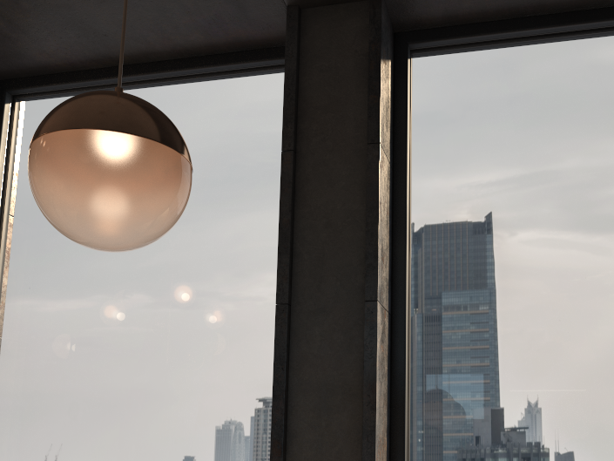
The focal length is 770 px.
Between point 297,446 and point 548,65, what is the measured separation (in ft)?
5.84

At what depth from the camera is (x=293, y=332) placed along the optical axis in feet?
9.17

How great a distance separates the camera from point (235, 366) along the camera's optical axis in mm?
3106

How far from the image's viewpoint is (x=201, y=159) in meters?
3.45

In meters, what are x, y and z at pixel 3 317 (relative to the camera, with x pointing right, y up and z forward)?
(-1.36, -0.39, 3.50)

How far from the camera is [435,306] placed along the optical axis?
9.66 ft

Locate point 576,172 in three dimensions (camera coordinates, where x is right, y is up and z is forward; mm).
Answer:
(1031, 219, 2948)

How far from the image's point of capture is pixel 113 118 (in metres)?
1.12

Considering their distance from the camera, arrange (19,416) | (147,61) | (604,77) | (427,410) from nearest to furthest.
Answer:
(427,410) → (604,77) → (19,416) → (147,61)

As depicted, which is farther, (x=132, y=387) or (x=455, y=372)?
(x=132, y=387)

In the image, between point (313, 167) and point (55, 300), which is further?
point (55, 300)

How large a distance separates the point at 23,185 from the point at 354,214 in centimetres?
169

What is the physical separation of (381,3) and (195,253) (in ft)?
4.08

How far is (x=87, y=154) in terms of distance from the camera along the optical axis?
43.2 inches

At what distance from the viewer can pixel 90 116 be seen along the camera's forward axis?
112cm

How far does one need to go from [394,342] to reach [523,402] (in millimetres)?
533

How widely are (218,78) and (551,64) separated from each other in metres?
1.42

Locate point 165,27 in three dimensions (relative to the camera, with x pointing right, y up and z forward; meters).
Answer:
(-0.58, 0.83, 3.38)

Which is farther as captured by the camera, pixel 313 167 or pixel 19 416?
pixel 19 416

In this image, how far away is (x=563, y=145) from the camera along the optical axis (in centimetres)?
300

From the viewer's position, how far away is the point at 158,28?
11.1 feet

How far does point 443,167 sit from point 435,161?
43mm

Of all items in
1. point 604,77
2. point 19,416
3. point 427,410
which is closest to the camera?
point 427,410
